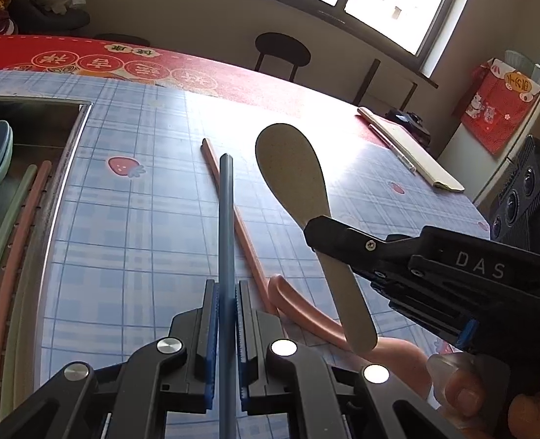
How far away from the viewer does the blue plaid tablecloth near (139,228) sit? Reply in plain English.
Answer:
In this image, the depth of the blue plaid tablecloth near (139,228) is roughly 0.176 metres.
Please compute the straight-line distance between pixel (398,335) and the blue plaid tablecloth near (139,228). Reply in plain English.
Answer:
The segment joining pixel (398,335) and the blue plaid tablecloth near (139,228) has a length of 0.201 metres.
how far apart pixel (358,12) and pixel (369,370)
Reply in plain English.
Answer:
The distance separating pixel (358,12) and pixel (369,370) is roughly 1.717 metres.
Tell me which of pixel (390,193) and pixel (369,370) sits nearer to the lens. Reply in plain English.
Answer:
Out of pixel (390,193) and pixel (369,370), closest to the camera is pixel (369,370).
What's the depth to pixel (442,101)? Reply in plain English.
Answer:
From the lens, pixel (442,101) is about 1.639 metres away.
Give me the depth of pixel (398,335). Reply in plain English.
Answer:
Pixel (398,335) sits 0.204 metres from the camera.
